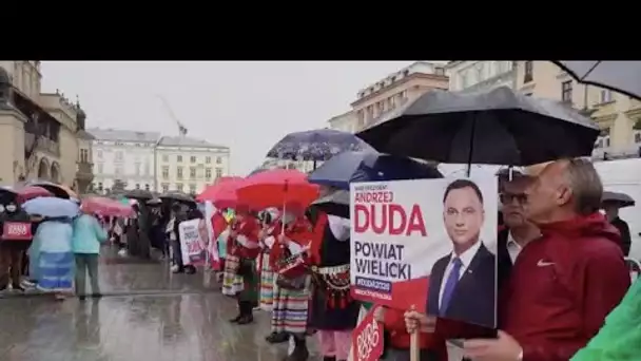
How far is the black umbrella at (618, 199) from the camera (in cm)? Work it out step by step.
Edge pixels: (602, 196), (635, 202)
True span ≈ 38.9 cm
Span in the image = √((635 − 602)² + (202 − 196)²) = 34 px
Focal length ≈ 700 px
Distance from the camera = focal length × true span ÷ span in the image = 700 × 38.9 ÷ 34 = 800.9 cm
